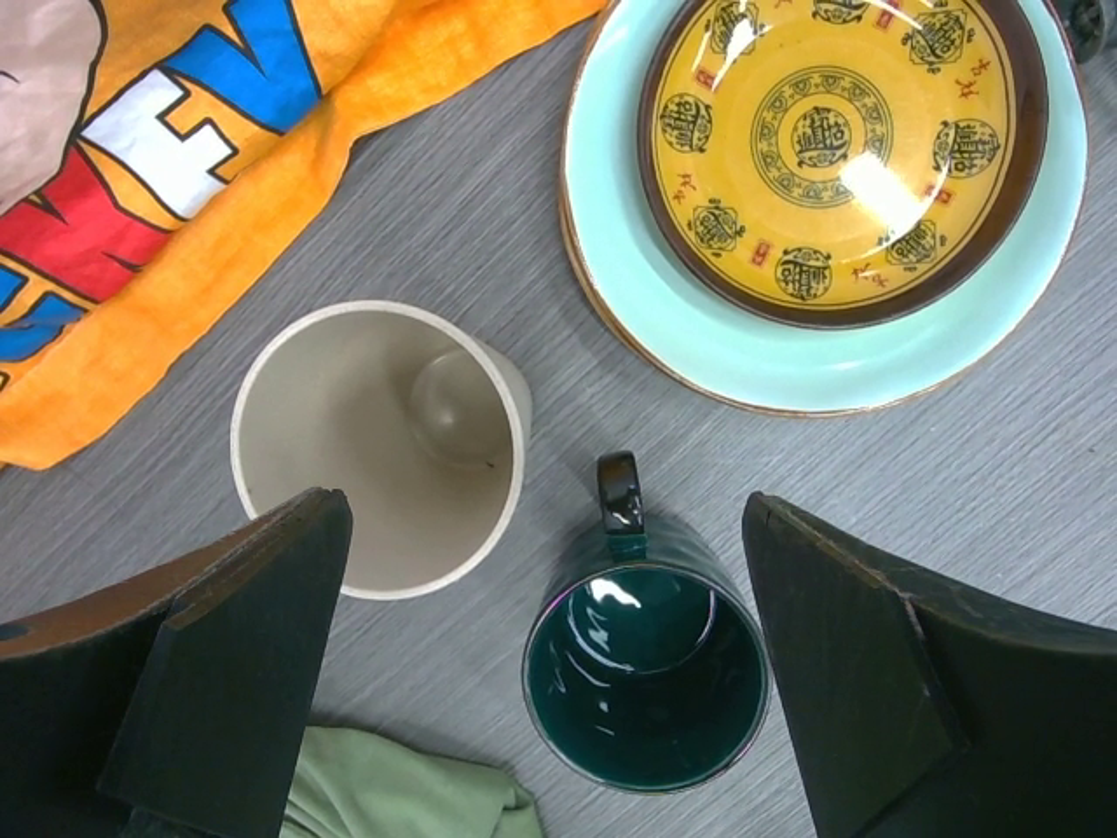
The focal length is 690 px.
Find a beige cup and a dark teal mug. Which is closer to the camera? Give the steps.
Beige cup: pixel (374, 400), depth ≈ 28.5 cm
Dark teal mug: pixel (646, 667), depth ≈ 32.1 cm
Compare the depths: 28.5 < 32.1
Closer: beige cup
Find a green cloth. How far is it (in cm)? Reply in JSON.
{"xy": [362, 786], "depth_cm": 32.2}
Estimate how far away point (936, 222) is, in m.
0.27
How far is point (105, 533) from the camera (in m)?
0.35
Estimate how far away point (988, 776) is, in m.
0.07
